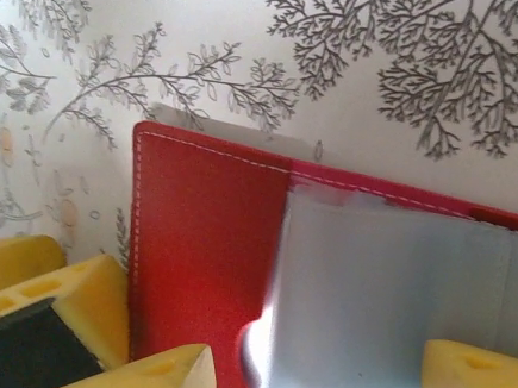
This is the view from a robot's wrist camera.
The in-plane displacement between the gripper axis and the red card holder at (210, 195) amounts to 29 mm to the left and 15 mm up.
